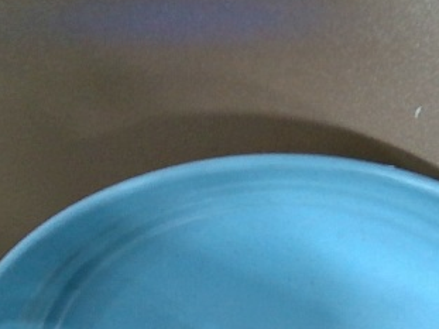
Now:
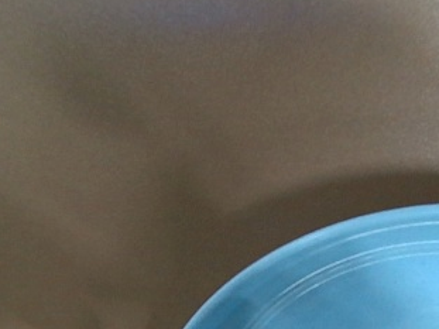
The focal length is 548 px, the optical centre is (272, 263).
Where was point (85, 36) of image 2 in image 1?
out of view
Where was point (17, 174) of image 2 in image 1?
out of view
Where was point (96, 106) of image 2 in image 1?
out of view
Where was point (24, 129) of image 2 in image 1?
out of view
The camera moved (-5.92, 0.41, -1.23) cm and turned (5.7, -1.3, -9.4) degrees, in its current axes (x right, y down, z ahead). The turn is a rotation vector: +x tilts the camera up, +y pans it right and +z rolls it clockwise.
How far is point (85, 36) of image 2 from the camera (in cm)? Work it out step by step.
Match in image 1: out of view, so can't triangulate
Depth ≈ 16.0 cm
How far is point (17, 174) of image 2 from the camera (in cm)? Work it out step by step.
Match in image 1: out of view, so can't triangulate
Depth ≈ 18.0 cm
